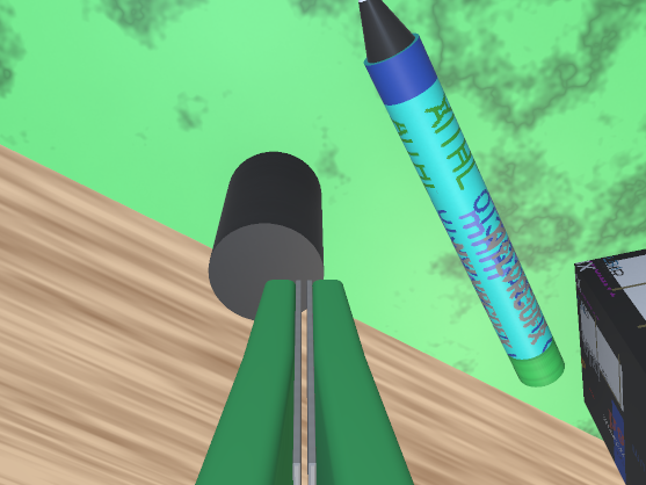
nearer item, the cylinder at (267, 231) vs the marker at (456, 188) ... The cylinder
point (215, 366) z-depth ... 0.258 m
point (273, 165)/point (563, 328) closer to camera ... Point (273, 165)
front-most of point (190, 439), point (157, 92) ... Point (157, 92)
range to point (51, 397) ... 0.264 m
